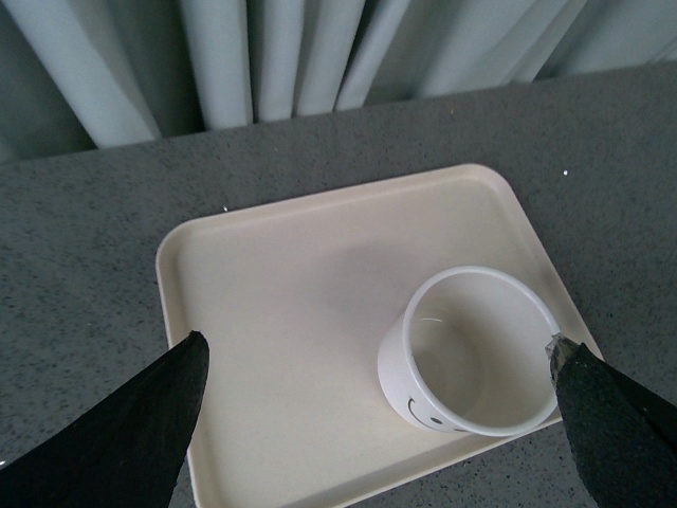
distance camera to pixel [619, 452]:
7.9 cm
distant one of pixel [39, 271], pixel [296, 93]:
Pixel [296, 93]
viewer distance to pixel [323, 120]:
40.1 cm
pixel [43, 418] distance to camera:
26.1 cm
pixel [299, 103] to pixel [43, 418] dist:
30.9 cm
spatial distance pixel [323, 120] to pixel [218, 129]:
9.8 cm
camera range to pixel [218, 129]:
38.6 cm
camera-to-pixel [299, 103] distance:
38.3 cm
